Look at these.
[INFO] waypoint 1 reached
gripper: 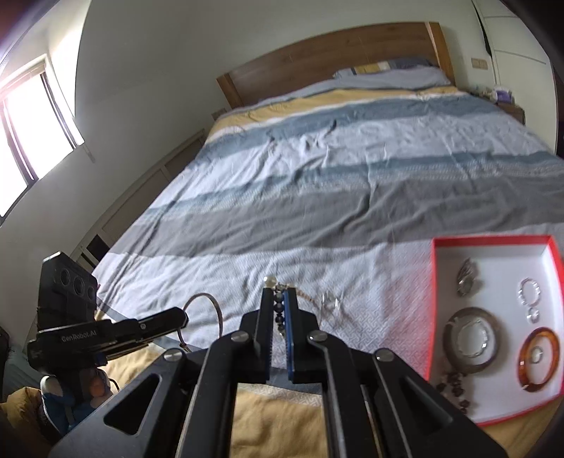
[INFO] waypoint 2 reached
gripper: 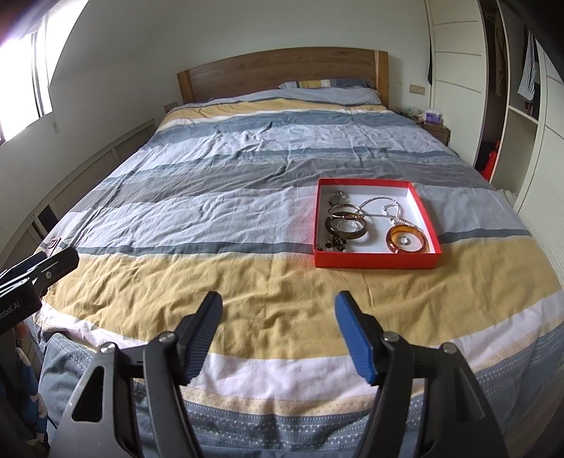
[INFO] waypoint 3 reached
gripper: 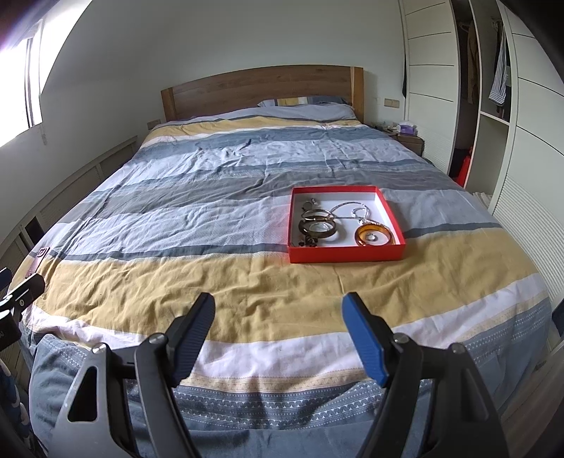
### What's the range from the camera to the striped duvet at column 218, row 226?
approximately 18.3 inches

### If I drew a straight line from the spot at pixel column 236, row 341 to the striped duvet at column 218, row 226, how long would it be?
approximately 10.7 inches

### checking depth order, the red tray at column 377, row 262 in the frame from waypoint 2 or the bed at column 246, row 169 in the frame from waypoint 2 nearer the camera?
the red tray

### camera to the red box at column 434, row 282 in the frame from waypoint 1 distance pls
approximately 7.0 inches

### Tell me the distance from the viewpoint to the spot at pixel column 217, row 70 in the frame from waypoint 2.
approximately 56.0 inches

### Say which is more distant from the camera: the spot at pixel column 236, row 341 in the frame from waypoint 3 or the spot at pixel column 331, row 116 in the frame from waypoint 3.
the spot at pixel column 331, row 116 in the frame from waypoint 3

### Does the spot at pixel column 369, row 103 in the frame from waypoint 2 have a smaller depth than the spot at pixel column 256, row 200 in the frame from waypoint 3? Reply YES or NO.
NO

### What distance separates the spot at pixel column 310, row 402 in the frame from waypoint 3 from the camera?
approximately 7.5 inches

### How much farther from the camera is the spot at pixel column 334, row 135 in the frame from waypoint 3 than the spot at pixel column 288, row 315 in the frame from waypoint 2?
31.8 inches

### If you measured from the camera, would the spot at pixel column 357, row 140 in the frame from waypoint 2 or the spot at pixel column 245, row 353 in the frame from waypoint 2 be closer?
the spot at pixel column 245, row 353 in the frame from waypoint 2

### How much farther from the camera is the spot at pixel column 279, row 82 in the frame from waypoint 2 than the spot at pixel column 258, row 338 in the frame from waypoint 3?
47.9 inches

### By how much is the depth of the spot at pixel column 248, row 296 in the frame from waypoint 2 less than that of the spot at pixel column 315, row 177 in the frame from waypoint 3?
13.2 inches

